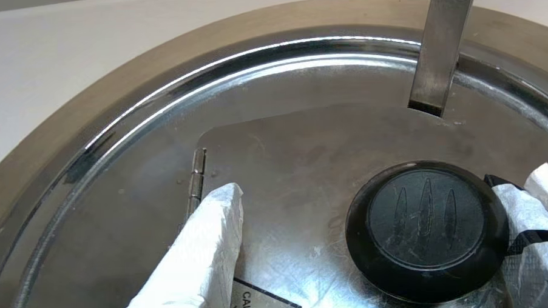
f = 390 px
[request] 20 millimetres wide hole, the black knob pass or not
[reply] No
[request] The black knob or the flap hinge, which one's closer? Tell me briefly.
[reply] Going with the black knob.
